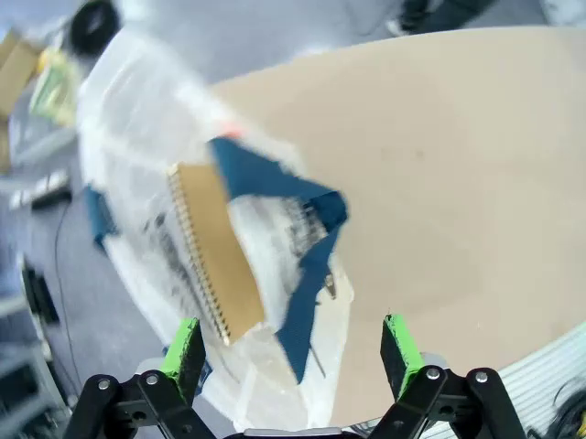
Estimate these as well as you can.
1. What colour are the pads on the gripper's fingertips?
Bright green
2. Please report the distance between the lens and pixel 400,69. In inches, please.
Roughly 17.8 inches.
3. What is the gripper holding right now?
Nothing
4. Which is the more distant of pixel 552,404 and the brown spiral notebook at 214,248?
Pixel 552,404.
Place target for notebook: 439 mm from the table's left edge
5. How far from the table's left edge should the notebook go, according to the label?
439 mm
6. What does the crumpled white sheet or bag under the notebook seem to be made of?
It seems to be made of thin plastic.
